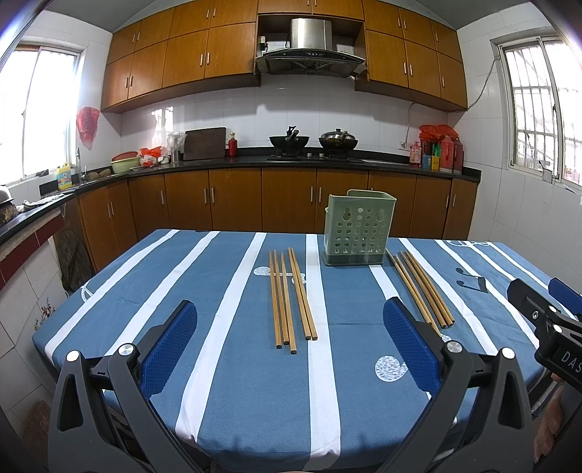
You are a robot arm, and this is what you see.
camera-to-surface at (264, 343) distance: 25.7 centimeters.
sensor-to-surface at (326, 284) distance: 38.5 centimeters.
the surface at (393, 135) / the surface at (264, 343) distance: 225.9 centimeters.
